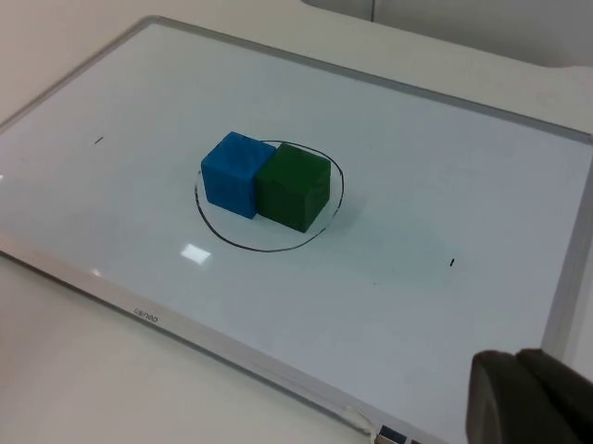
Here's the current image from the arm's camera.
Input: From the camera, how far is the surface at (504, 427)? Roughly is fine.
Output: Approximately 9 centimeters.
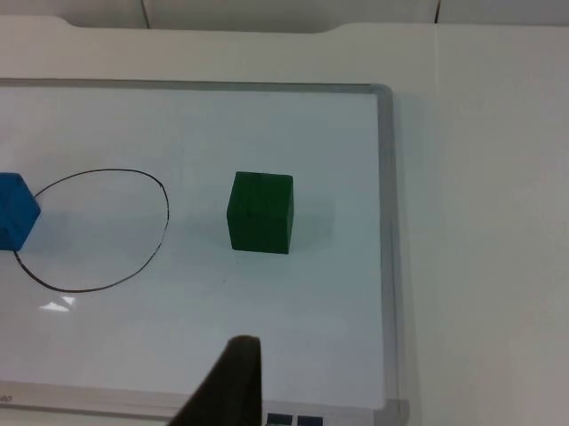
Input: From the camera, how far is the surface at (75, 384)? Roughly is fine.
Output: Approximately 40 centimeters.
